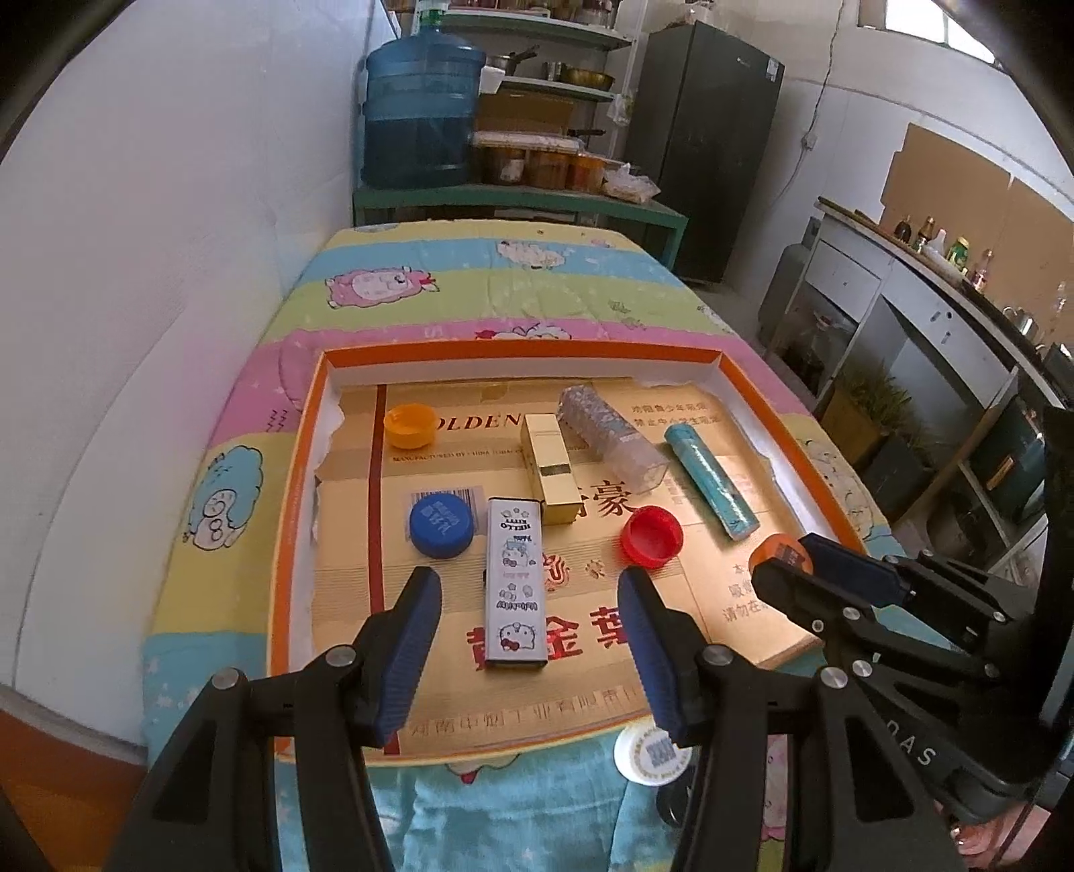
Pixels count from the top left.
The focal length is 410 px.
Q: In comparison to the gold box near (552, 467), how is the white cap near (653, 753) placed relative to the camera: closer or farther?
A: closer
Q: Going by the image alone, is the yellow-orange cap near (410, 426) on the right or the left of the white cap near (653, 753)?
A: left
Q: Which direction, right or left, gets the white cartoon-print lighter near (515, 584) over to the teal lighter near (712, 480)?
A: right
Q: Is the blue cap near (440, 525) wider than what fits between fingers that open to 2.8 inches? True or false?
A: false
